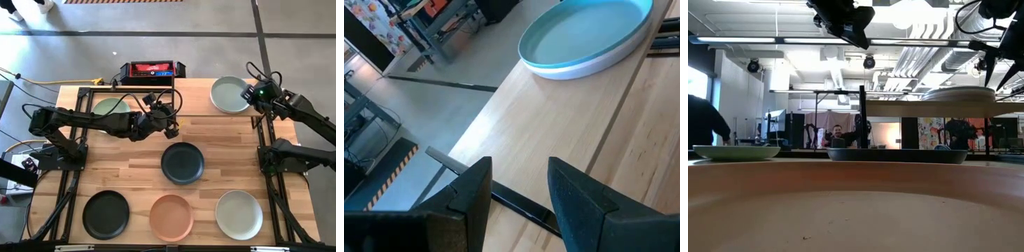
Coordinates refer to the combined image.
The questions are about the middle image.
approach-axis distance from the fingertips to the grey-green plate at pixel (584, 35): 28.4 cm.
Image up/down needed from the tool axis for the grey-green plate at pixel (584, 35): Up.
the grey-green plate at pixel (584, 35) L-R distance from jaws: Right 11.7 cm.
